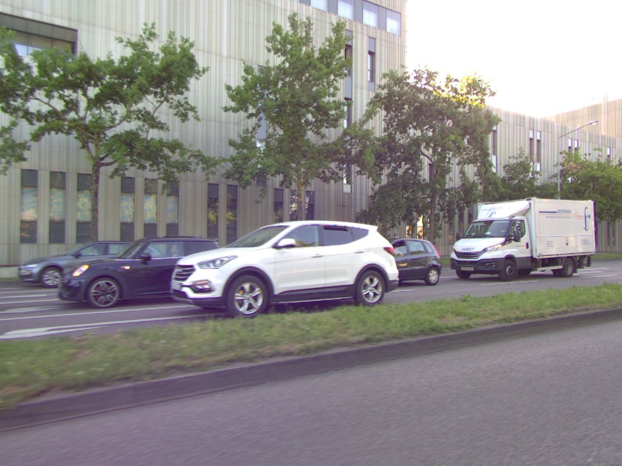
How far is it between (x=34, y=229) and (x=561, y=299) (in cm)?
2312

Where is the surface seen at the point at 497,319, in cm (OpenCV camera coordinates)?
(271, 122, 670)

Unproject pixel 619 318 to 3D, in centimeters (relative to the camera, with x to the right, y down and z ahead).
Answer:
(543, 146, 821)

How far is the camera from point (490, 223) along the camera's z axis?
704 inches

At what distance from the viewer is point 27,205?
21.9 metres

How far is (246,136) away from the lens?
2377 cm

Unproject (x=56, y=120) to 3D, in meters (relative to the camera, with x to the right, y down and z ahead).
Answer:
(-10.22, -4.34, 17.12)

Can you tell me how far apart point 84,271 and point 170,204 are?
59.8ft

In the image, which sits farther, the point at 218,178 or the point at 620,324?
the point at 218,178

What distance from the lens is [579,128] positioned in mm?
53043

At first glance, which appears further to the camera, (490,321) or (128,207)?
(128,207)

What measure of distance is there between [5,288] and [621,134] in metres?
80.6

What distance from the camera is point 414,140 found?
26.3 meters

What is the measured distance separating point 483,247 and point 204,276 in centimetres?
1153

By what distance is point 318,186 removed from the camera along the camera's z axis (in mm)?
32130

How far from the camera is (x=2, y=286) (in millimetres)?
12054

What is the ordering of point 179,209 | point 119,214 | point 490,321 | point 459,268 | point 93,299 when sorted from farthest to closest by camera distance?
point 179,209 > point 119,214 > point 459,268 > point 93,299 > point 490,321

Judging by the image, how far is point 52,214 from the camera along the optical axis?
73.9 ft

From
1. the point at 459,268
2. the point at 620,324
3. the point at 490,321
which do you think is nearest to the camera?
the point at 490,321

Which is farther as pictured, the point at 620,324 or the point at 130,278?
the point at 130,278

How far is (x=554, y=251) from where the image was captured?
17594 mm

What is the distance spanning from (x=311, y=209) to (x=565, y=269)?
17.2 m

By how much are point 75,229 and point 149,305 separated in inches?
697
